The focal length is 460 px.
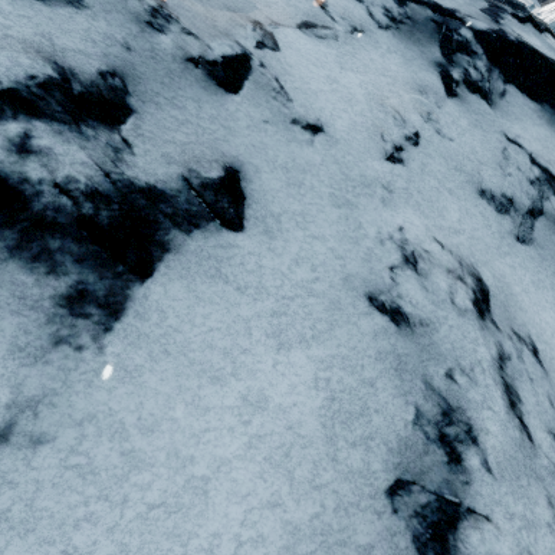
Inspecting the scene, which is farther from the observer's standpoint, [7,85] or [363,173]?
[363,173]

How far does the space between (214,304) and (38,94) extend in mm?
1683

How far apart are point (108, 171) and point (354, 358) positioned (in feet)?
6.79

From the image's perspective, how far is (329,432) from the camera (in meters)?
2.96

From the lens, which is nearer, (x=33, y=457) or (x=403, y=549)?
(x=33, y=457)

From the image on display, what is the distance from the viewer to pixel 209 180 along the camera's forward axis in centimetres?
324

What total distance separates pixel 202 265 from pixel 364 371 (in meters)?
1.34

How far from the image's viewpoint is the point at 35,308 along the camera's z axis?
7.32ft

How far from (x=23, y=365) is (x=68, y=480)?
1.79ft

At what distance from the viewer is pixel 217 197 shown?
128 inches

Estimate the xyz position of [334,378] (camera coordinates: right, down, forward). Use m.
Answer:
(0.36, 0.64, 3.18)

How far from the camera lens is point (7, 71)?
8.15ft

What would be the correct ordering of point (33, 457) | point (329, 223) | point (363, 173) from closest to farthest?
point (33, 457) < point (329, 223) < point (363, 173)

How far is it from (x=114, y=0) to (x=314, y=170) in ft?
7.11

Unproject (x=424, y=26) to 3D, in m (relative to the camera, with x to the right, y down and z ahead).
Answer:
(2.40, -4.13, 7.30)

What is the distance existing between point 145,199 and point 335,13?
16.0 ft

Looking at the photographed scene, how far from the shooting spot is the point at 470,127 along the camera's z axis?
6.47 meters

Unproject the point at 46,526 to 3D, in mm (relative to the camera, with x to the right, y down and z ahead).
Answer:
(-957, 1012, 1956)

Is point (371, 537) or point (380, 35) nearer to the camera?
point (371, 537)

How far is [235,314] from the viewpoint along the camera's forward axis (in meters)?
2.99

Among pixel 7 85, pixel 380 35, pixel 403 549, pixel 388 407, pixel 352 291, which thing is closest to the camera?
pixel 7 85

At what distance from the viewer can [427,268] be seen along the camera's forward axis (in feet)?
13.9

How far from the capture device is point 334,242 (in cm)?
381
